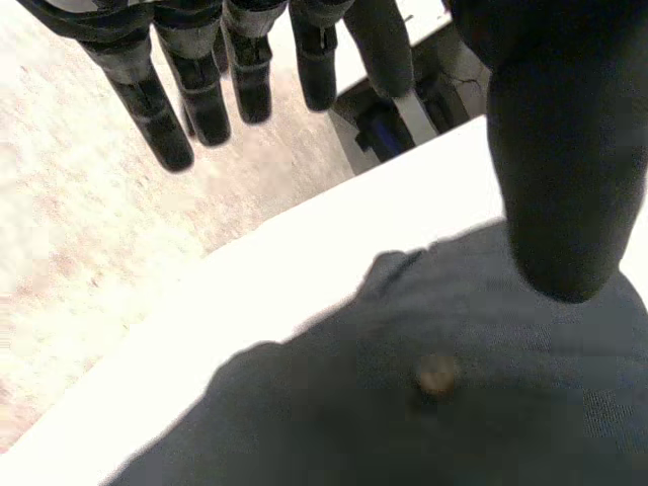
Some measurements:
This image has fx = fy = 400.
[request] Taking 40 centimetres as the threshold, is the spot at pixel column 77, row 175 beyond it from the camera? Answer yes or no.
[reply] yes
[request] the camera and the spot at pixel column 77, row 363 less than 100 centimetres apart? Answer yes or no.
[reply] yes
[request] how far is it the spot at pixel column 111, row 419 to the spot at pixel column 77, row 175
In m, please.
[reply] About 0.490 metres.
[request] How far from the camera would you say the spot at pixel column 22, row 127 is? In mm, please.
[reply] Around 658 millimetres.
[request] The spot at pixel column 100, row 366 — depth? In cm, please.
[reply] Around 61.9 centimetres.
